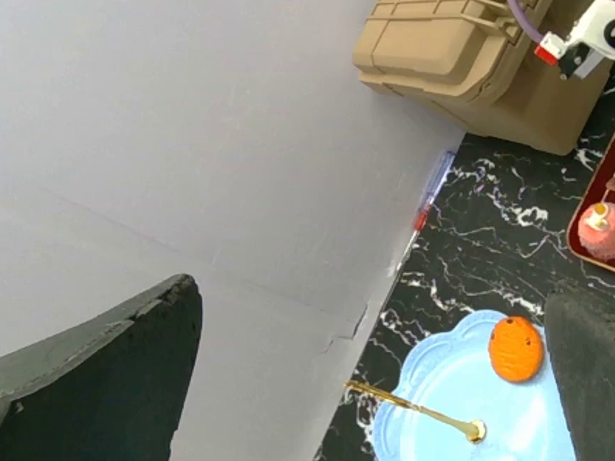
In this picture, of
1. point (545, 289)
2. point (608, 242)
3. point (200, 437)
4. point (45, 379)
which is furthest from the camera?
point (200, 437)

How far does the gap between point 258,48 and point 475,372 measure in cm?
48.4

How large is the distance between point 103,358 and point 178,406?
43mm

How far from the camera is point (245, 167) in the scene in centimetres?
75.7

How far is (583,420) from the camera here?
4.55 inches

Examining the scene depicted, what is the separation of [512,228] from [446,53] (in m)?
0.240

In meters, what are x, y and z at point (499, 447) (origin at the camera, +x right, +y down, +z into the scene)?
(0.119, 0.133, 0.367)

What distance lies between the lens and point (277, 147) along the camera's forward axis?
2.518 feet

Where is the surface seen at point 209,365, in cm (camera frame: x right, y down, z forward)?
(-11.9, 16.9, 79.1)

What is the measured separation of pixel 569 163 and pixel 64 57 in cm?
55.7

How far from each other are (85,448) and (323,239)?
2.363 ft

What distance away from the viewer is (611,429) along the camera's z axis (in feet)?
0.333

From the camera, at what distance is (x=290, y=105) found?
762mm

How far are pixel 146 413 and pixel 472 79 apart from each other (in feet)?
1.654

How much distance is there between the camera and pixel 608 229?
0.545 meters

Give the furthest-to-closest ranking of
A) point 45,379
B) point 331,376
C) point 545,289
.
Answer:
1. point 331,376
2. point 545,289
3. point 45,379

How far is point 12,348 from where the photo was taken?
2.296ft

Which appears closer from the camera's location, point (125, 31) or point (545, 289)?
point (545, 289)

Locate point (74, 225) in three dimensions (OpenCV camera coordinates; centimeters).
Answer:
(-25.1, -0.6, 70.0)

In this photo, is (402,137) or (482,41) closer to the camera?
(482,41)

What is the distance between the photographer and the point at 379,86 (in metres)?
0.731

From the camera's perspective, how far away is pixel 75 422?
94 millimetres

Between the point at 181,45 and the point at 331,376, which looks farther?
the point at 331,376
